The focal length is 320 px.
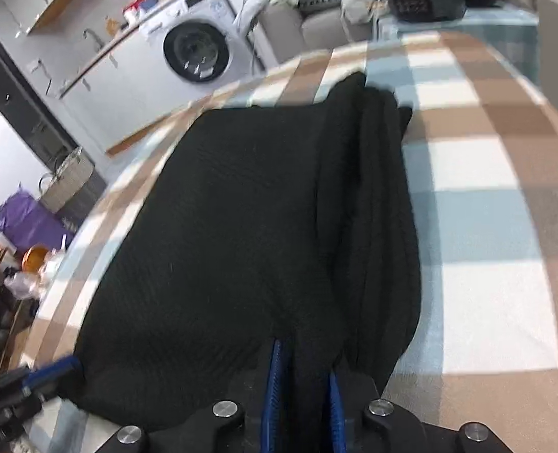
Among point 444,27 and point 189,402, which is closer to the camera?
point 189,402

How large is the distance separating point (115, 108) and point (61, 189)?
62.47 inches

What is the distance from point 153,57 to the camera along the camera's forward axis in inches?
82.65

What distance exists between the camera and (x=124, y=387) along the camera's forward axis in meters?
0.181

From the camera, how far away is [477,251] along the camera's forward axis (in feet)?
0.532

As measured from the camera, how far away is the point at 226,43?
1.839 meters

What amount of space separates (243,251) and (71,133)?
3.631 metres

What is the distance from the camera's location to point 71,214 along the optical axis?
4.884 feet

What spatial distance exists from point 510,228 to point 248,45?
2196 millimetres

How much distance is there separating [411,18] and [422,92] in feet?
2.817

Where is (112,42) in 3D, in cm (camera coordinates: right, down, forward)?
(-140.9, -161.5, 204.0)

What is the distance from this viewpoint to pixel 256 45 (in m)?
1.878

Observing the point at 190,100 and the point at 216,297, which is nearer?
the point at 216,297

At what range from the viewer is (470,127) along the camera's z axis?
239 mm

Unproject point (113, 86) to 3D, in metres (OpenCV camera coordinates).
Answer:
(-1.519, -1.339, 2.390)

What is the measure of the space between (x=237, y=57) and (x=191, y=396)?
2.272 m

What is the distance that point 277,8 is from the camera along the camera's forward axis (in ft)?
4.935

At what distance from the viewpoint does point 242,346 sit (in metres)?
0.161

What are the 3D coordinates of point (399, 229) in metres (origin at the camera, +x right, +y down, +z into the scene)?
(0.075, 0.000, 0.184)

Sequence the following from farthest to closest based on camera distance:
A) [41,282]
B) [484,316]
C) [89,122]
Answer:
[89,122] → [41,282] → [484,316]

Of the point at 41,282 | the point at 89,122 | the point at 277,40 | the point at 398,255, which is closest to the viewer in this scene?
the point at 398,255

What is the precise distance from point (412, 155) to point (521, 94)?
175 mm

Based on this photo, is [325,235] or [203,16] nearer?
[325,235]
